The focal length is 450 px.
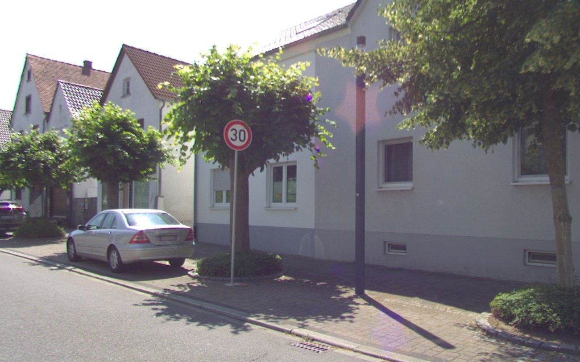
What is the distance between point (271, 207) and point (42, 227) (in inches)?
439

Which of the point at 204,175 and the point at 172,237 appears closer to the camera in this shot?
the point at 172,237

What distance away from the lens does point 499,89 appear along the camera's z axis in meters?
4.42

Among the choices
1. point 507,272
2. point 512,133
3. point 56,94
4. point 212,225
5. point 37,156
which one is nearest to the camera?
point 512,133

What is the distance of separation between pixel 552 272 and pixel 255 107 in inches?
262

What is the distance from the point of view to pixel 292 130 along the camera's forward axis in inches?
363

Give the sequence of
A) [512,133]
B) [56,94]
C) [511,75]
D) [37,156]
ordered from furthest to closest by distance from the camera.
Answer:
1. [56,94]
2. [37,156]
3. [512,133]
4. [511,75]

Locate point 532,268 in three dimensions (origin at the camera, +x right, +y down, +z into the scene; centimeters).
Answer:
(485, 169, 852)

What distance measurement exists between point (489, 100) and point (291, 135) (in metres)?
4.70

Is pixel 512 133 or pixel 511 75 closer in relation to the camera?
pixel 511 75

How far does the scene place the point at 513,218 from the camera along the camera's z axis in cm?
883

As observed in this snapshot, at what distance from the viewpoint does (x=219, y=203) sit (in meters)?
16.9

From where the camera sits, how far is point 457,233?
970 centimetres

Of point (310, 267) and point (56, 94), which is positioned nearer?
point (310, 267)

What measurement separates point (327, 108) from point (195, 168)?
11765mm

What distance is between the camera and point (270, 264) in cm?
966

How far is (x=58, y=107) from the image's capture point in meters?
29.7

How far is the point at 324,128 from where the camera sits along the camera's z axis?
985 cm

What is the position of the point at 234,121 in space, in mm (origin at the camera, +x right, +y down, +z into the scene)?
(-1082, -1130, 8977)

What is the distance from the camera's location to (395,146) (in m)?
11.5

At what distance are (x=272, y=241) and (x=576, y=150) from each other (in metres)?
9.03

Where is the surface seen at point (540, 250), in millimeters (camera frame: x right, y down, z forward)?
(5002, 1342, 8523)

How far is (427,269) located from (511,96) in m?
6.43
